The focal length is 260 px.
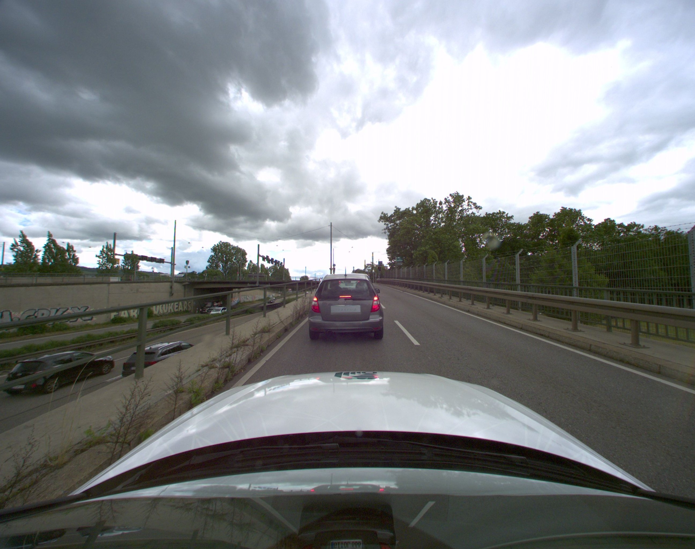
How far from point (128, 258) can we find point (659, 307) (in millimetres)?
71921

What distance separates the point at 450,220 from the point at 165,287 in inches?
2020

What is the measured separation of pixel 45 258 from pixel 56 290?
22.9 meters

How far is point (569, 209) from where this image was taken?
2308 inches

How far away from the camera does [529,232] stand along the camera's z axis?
59864 mm

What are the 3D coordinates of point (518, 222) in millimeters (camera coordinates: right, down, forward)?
(33683, -10041, 52794)

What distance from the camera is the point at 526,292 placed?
7.83 m

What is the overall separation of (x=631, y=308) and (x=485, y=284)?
7.05 metres

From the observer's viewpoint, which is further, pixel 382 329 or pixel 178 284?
pixel 178 284

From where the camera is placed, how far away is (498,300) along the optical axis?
10.9 metres

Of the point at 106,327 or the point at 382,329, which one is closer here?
the point at 382,329

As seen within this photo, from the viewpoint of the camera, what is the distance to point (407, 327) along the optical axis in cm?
751

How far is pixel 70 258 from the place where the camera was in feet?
139

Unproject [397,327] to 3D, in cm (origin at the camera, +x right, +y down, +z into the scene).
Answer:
(131, 154, 751)

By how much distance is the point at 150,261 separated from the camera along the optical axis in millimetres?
67521

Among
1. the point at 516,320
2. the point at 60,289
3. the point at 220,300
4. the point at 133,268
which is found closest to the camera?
the point at 516,320

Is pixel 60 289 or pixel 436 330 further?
pixel 60 289

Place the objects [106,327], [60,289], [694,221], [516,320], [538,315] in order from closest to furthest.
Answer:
[694,221], [516,320], [538,315], [60,289], [106,327]

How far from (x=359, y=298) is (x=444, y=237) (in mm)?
28741

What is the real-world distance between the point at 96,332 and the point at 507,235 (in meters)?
66.0

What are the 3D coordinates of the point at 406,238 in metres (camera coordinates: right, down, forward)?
(7.73, -4.84, 36.83)

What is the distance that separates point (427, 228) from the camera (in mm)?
40716

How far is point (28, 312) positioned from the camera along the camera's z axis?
27531 millimetres
